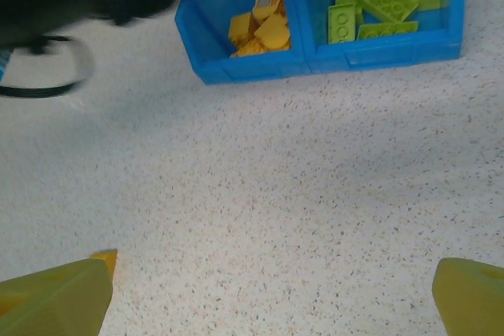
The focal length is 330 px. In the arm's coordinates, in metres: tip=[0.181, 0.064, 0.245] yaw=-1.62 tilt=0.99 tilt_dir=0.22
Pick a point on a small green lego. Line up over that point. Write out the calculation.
Small green lego: pixel (383, 0)
Where the gripper would land: (372, 306)
Error right in the picture ≈ 0.066 m
Error up in the picture ≈ 0.327 m
Picture right, in the arm's axes = (cos(yaw), sin(yaw)) = (cos(-1.62), sin(-1.62)) = (-0.049, -0.999)
Picture up, in the arm's axes = (-sin(yaw), cos(yaw)) = (0.999, -0.049)
Move = error right * picture right + error up * picture up = 0.066 * (-0.049, -0.999) + 0.327 * (0.999, -0.049) = (0.323, -0.082) m
New position = tip + move = (0.181, 0.064) + (0.323, -0.082) = (0.504, -0.018) m
Distance to move = sqrt(0.323^2 + (-0.082)^2) = 0.333 m
Lined up before the move (within 0.02 m)? 0.333 >= 0.02, so no
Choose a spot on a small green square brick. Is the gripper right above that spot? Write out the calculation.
Small green square brick: pixel (342, 16)
Where the gripper would land: (372, 306)
Error right in the picture ≈ 0.016 m, ignoring height (the point only appears left of the landing spot because of the viewpoint)
Error up in the picture ≈ 0.317 m
Picture right, in the arm's axes = (cos(yaw), sin(yaw)) = (cos(-1.62), sin(-1.62)) = (-0.049, -0.999)
Picture up, in the arm's axes = (-sin(yaw), cos(yaw)) = (0.999, -0.049)
Move = error right * picture right + error up * picture up = 0.016 * (-0.049, -0.999) + 0.317 * (0.999, -0.049) = (0.316, -0.032) m
New position = tip + move = (0.181, 0.064) + (0.316, -0.032) = (0.497, 0.032) m
Distance to move = sqrt(0.316^2 + (-0.032)^2) = 0.318 m
Lined up (within 0.02 m)? 0.318 >= 0.02, so no
